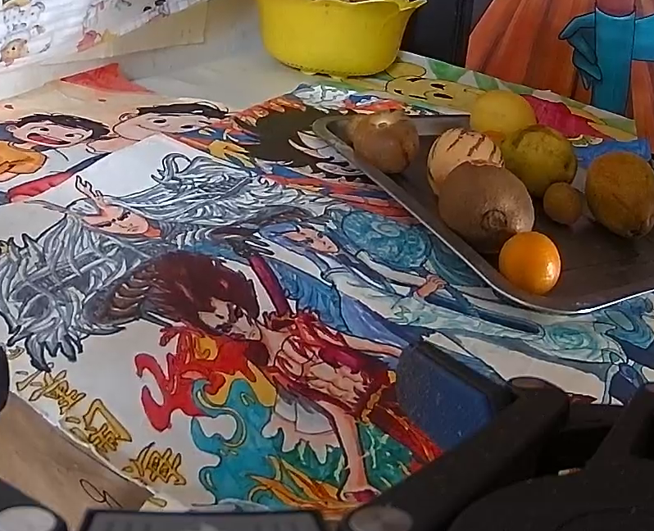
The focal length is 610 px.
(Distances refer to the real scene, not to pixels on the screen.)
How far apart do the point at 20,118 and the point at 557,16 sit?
0.852m

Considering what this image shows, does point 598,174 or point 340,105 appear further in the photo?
point 340,105

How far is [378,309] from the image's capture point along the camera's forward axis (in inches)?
11.14

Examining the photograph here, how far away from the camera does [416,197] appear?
0.405m

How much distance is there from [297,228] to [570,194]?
0.196m

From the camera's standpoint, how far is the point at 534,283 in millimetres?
294

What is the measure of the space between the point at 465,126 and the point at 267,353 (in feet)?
1.268

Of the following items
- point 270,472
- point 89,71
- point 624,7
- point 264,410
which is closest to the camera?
point 270,472

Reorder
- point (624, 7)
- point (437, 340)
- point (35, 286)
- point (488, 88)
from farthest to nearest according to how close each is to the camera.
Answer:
1. point (624, 7)
2. point (488, 88)
3. point (437, 340)
4. point (35, 286)

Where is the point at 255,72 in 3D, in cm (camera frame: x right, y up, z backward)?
(-7.8, 21.9, -66.5)

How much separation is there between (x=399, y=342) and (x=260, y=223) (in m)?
0.112

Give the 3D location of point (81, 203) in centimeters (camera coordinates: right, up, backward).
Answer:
(-13.9, 3.4, -32.5)

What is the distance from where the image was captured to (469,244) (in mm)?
331

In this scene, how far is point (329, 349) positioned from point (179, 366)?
0.066 meters

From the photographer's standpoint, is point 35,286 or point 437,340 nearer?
point 35,286

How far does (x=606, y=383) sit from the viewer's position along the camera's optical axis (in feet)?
0.809

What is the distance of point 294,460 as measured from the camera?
193mm

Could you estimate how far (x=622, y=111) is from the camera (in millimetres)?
938

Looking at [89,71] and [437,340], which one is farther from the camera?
[89,71]

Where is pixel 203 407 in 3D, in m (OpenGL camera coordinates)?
(-0.040, -0.049, -0.199)

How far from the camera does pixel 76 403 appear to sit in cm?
17.6

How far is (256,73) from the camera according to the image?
0.665m

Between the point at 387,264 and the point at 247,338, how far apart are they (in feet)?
0.368
